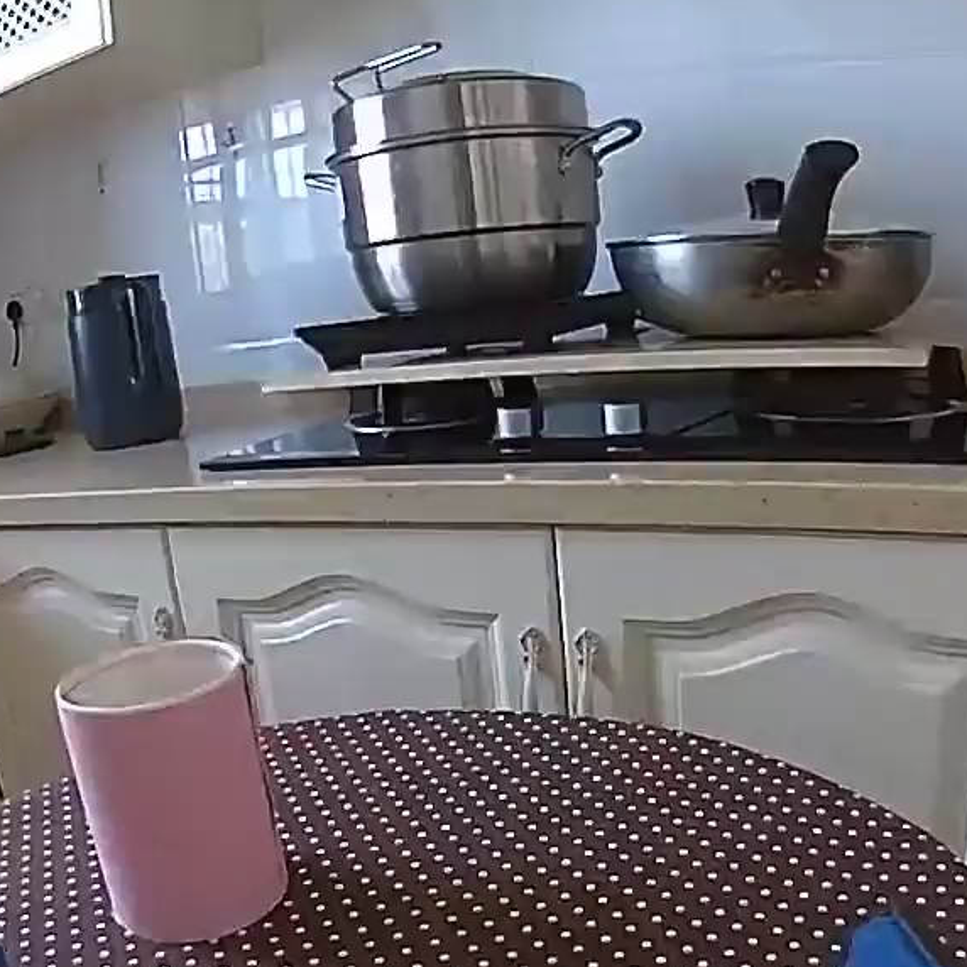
(1) will need to grip the pink cup, how wide is it
Solution: 77mm
(2) Say the depth of the pan.
Solution: 805mm
(3) Any idea how far the dark kettle at (117, 322) is from the pink cup at (164, 749)?
Solution: 1045mm
(4) Which is nearer to us in this shot, the dark kettle or the pink cup?
Solution: the pink cup
